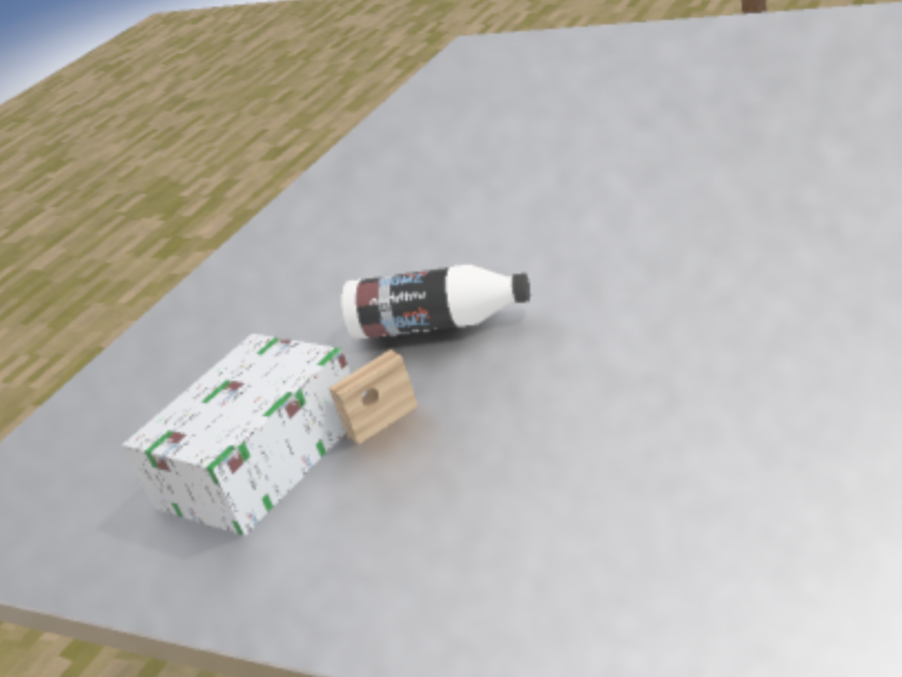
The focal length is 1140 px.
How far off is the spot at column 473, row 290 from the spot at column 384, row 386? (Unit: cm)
roughly 15.7 cm
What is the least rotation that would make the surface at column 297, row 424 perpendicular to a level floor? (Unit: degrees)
roughly 0°
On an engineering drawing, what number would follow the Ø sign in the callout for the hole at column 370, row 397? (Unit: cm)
roughly 1.9 cm
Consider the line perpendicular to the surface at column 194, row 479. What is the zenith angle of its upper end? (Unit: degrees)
roughly 90°
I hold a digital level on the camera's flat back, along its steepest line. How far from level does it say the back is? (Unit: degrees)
roughly 59°
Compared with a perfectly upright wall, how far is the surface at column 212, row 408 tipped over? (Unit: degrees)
roughly 90°
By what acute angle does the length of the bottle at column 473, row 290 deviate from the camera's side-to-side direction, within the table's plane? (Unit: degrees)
roughly 9°
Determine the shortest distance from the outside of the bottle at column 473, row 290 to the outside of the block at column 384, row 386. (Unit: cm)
roughly 9.8 cm
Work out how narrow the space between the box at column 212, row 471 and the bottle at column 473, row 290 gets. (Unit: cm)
roughly 8.9 cm
